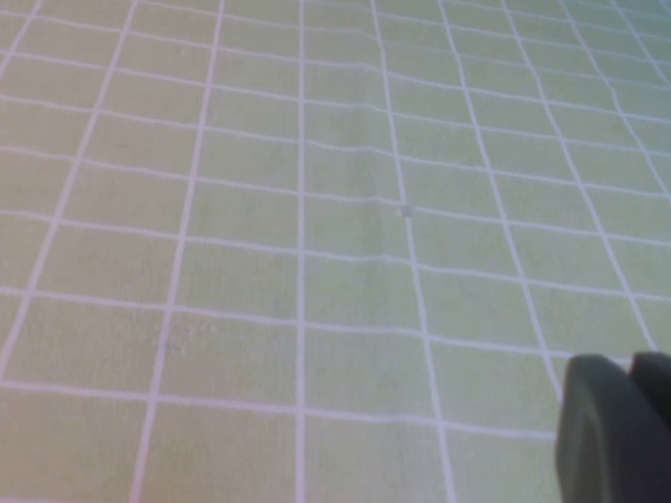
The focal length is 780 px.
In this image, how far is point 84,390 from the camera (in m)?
0.288

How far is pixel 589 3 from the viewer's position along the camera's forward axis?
0.628 m

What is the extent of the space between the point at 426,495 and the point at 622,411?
0.652 ft

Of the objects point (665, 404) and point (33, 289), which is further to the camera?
point (33, 289)

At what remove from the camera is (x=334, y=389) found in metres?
0.314

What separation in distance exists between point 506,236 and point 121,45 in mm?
238

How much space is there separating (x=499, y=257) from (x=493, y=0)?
0.281 meters

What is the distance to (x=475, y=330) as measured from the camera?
14.30 inches

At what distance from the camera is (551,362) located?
356 millimetres

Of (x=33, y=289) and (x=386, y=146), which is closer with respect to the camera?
(x=33, y=289)

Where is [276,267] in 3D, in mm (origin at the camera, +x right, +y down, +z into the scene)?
(-27, 7, 355)

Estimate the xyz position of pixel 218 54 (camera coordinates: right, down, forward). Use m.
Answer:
(-0.068, -0.115, 0.459)

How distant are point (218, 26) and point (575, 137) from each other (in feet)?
0.752

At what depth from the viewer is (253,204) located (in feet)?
1.236

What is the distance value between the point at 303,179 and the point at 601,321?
0.539 feet

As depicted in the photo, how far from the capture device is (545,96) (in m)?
0.512

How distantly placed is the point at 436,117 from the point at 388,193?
8.5 centimetres

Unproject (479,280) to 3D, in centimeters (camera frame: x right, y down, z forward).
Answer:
(7.0, 1.4, 37.8)

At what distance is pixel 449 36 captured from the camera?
1.774ft

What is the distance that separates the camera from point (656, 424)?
0.093 m

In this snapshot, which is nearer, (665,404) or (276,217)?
(665,404)

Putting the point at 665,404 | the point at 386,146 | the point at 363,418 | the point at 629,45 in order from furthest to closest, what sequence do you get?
1. the point at 629,45
2. the point at 386,146
3. the point at 363,418
4. the point at 665,404

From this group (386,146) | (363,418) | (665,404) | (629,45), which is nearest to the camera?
(665,404)
